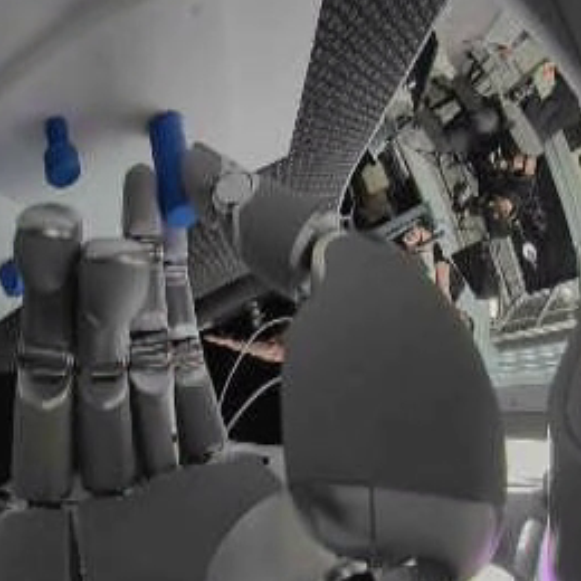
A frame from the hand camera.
Relative to the camera, point <103, 36> sits at a depth of 70 millimeters.
distance from point <166, 3> to the blue peg located at <166, 170> is roughly 53 millimeters
The blue peg located at <166, 170> has a depth from the camera of 111 millimeters.
The estimated distance from point <90, 191> to point <150, 45> is 80 millimeters.
